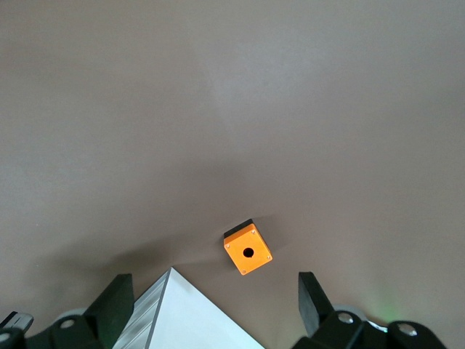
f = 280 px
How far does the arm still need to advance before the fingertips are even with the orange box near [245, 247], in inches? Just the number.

15.1

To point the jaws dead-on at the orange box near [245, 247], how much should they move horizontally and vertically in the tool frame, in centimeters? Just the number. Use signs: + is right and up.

(+3.8, -12.9)

